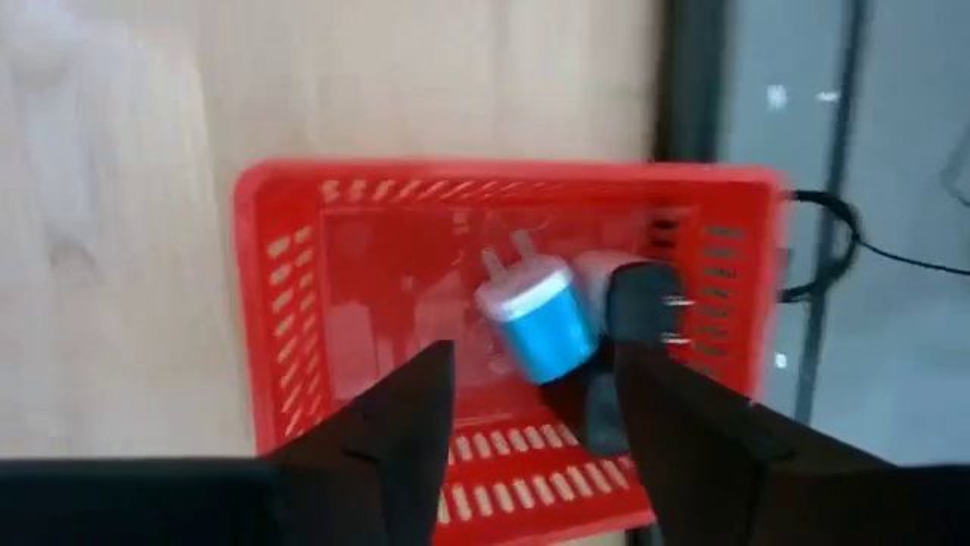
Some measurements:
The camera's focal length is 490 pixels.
> Depth of the blue-capped plug at pixel column 540, row 322 from the viewer?
(A) 28.6 cm
(B) 4.6 cm
(C) 8.5 cm
(D) 15.6 cm
D
> How far are you from the black plug at pixel column 649, row 308? Measure from the fingertips.
(A) 6.9 cm
(B) 3.3 cm
A
